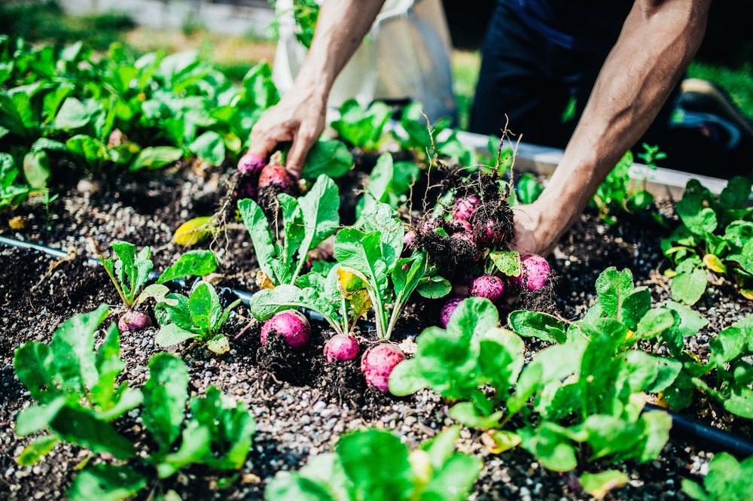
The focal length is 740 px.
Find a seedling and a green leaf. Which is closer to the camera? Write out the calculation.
Seedling: at (195, 319), depth ≈ 62.2 cm
Green leaf: at (165, 398), depth ≈ 53.0 cm
Compare the depths: 53.0 < 62.2
Closer to the camera: green leaf
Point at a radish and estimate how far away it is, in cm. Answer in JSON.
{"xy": [288, 328], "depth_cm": 62.9}
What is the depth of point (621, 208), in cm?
85.2
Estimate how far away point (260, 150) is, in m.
0.79
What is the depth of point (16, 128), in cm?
85.2
